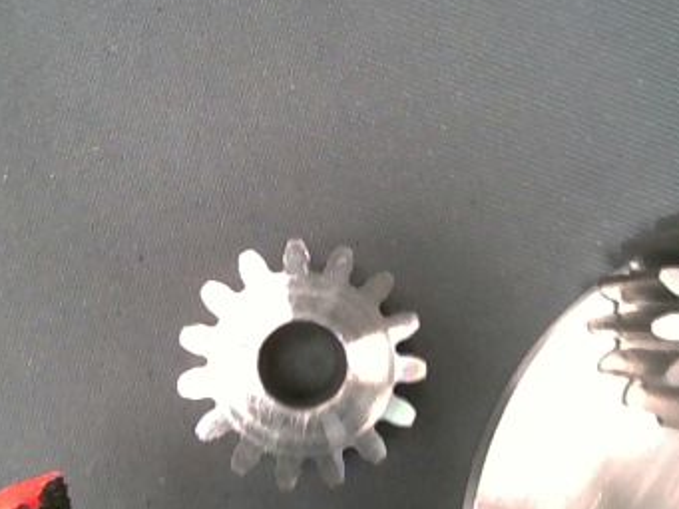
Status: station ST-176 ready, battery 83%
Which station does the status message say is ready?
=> The station that is ready is ST-176.
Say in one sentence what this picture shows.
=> A silvery metal gear lies on a dark grey surface, with part of a shiny, toothed metal object at the right edge.
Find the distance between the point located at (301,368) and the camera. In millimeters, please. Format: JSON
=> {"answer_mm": 137}
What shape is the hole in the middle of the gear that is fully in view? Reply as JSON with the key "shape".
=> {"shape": "round"}
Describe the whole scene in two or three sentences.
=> A toothed metal gear with a hole through its middle lies on a plain grey surface. At the lower right is part of a shiny, curved metal object with teeth near its top. A bit of something red and black shows in the bottom left corner.
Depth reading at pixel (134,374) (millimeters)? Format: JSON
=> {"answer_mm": 150}
